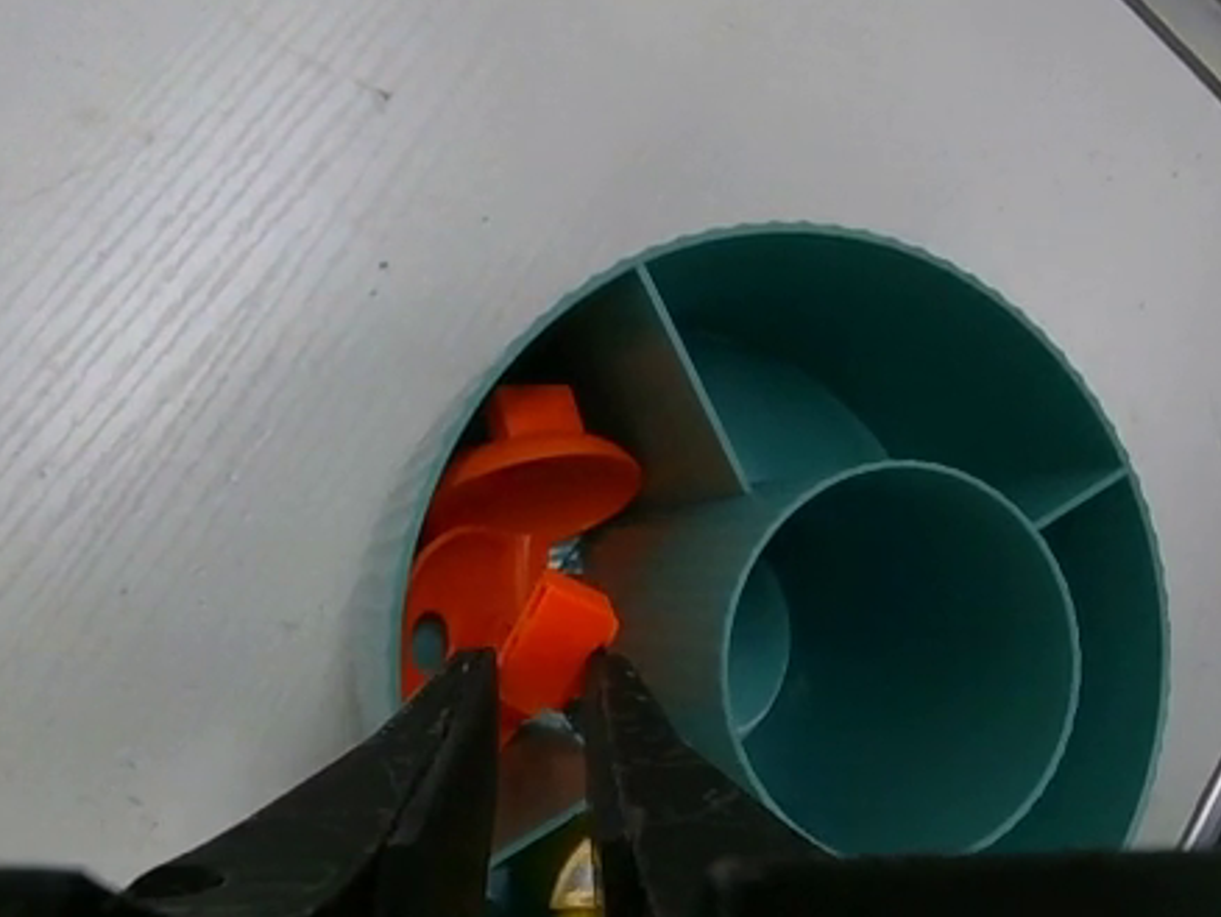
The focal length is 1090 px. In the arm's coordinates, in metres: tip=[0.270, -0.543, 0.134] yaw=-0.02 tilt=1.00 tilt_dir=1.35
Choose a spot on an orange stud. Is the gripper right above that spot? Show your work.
Orange stud: pixel (547, 478)
Going straight down, the gripper lands at: (534, 675)
Error right in the image ≈ 0.018 m
Error up in the image ≈ 0.036 m
Image right, in the arm's axes = (cos(yaw), sin(yaw)) = (cos(-0.02), sin(-0.02)) = (1.000, -0.020)
Image up, in the arm's axes = (-sin(yaw), cos(yaw)) = (0.020, 1.000)
Move = error right * image right + error up * image up = 0.018 * (1.000, -0.020) + 0.036 * (0.020, 1.000) = (0.019, 0.036) m
Goal = tip + move = (0.270, -0.543) + (0.019, 0.036) = (0.289, -0.507) m
Length of the move = sqrt(0.019^2 + 0.036^2) = 0.041 m
Lined up (within 0.02 m)? 0.041 >= 0.02, so no
